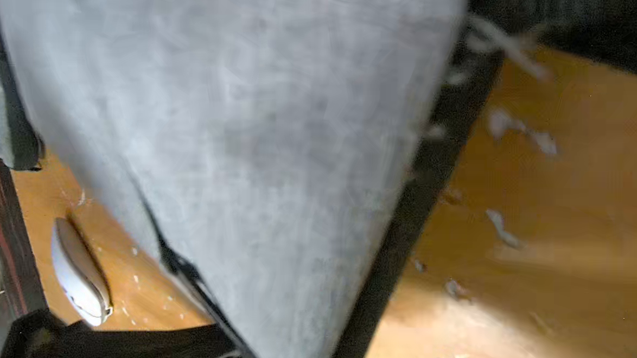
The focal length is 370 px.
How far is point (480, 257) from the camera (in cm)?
9.7
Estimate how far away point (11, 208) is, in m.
0.604
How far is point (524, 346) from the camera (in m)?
0.095
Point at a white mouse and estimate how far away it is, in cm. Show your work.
Location: (81, 275)
Endpoints: (52, 228), (106, 320)
Apparent span = √((106 − 52)² + (320 − 228)²) = 107 px
Actual span ≈ 9.6 cm
Depth = focal length × actual span ÷ apparent span = 370 × 9.6 ÷ 107 = 33.2 cm
